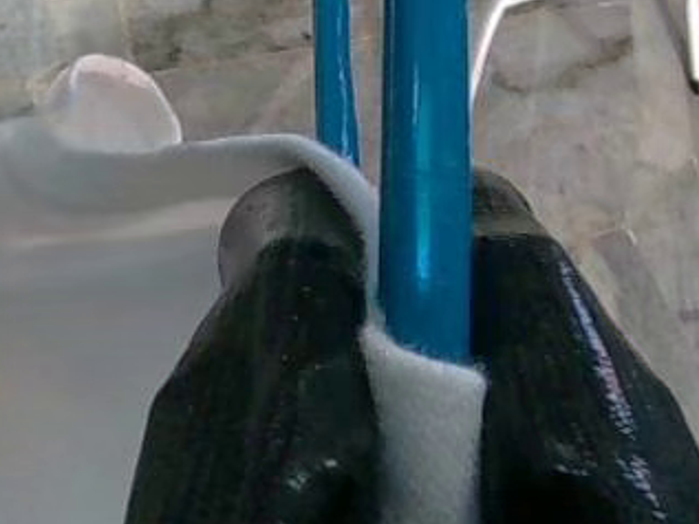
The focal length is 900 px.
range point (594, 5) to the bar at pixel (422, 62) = 127cm
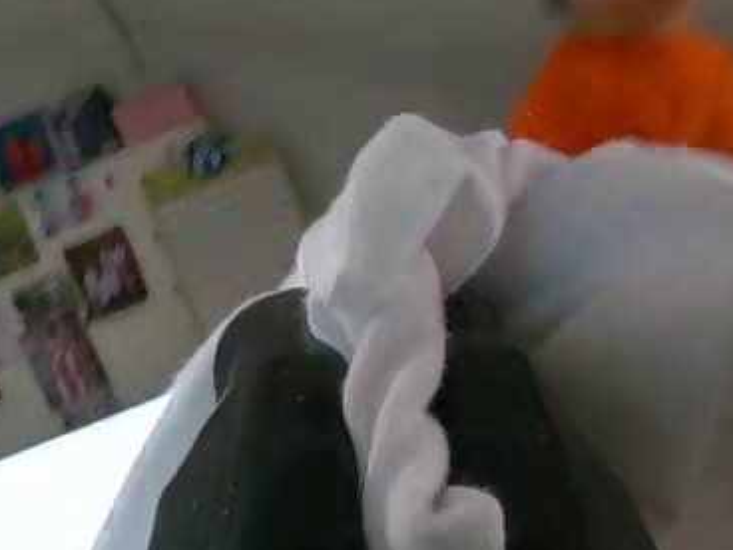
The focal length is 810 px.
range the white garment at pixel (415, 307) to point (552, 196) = 3cm
